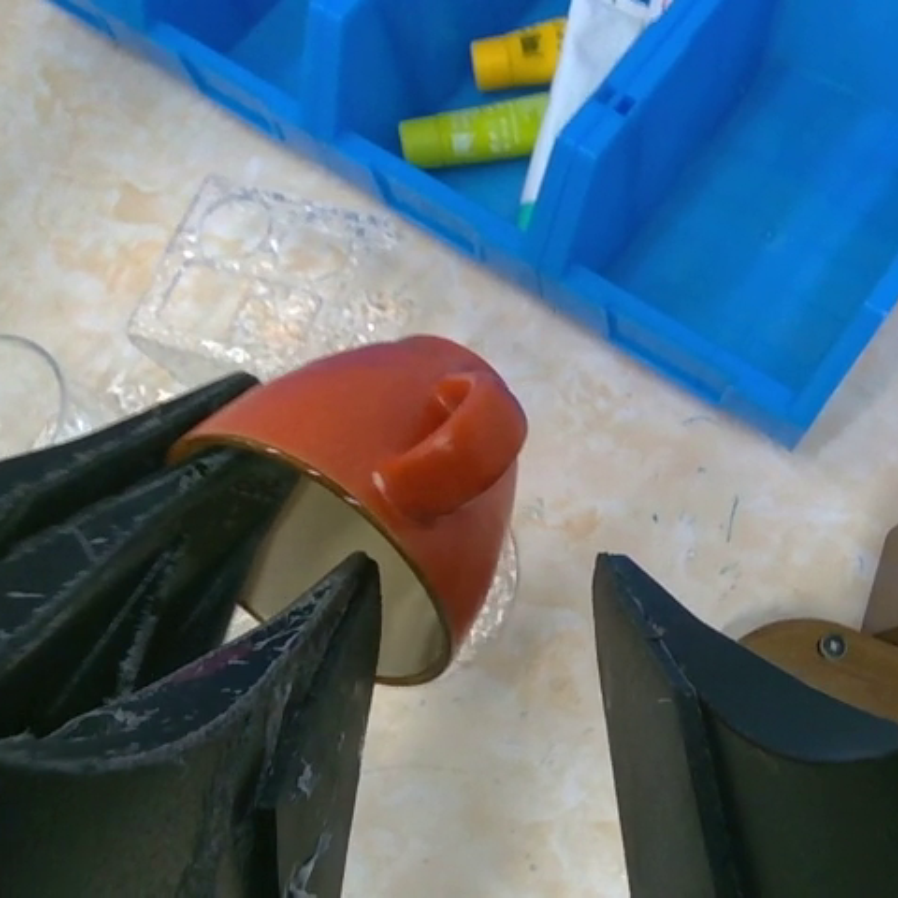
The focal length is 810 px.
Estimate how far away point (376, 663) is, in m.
0.158
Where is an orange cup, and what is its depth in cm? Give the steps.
Position in the image: (391, 420)
Opposite edges: (313, 364), (453, 656)
Size in pixels = √((453 - 313)² + (656 - 364)²) = 324 px
Real size ≈ 5.7 cm
Distance = focal length × real size / size in pixels = 810 × 5.7 / 324 = 14.2 cm
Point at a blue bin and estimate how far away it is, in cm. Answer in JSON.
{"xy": [777, 144], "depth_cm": 47.6}
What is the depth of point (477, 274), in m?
0.472
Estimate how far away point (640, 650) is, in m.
0.104
